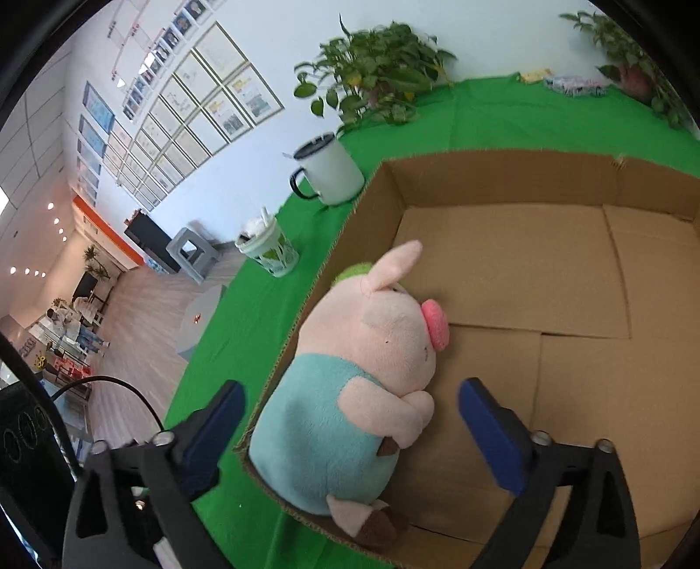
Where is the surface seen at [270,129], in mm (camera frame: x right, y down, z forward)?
(-381, -852, 1063)

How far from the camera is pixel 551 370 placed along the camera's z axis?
14.3 cm

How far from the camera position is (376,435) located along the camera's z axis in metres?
0.111

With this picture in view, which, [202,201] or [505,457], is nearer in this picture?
[505,457]

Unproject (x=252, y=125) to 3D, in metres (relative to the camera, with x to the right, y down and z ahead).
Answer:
(-0.483, -0.896, 1.061)

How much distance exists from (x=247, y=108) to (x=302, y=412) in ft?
4.561

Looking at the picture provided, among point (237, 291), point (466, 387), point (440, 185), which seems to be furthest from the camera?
point (237, 291)

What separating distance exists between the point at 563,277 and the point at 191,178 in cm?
212.2

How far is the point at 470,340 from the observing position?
187 millimetres

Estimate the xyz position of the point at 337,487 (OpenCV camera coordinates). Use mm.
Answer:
(-6, 84, 105)

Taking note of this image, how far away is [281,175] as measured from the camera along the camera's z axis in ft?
4.357

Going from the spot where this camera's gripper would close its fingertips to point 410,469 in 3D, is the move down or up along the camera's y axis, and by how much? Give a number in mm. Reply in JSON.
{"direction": "down", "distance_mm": 72}

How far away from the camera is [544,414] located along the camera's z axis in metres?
0.131

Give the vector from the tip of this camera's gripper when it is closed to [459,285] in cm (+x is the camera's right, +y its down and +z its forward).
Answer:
(9.2, -5.4, 8.7)

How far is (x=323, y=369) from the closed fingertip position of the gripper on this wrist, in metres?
0.017

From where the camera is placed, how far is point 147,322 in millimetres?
2652

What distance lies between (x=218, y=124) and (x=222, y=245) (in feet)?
4.605

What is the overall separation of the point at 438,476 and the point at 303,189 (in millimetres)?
496

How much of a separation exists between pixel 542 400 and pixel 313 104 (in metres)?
0.868

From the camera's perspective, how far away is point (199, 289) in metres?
2.273

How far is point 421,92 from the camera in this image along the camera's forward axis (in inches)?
23.68

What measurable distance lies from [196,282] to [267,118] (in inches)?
75.68

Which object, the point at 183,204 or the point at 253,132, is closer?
the point at 253,132

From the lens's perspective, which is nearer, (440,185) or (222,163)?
(440,185)

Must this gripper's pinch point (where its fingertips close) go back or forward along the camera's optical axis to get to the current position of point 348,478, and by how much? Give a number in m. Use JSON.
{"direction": "back", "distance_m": 0.024}

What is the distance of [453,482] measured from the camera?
0.448 ft

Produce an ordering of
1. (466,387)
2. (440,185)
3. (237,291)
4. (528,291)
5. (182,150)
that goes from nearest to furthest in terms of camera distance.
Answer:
(466,387), (528,291), (440,185), (237,291), (182,150)
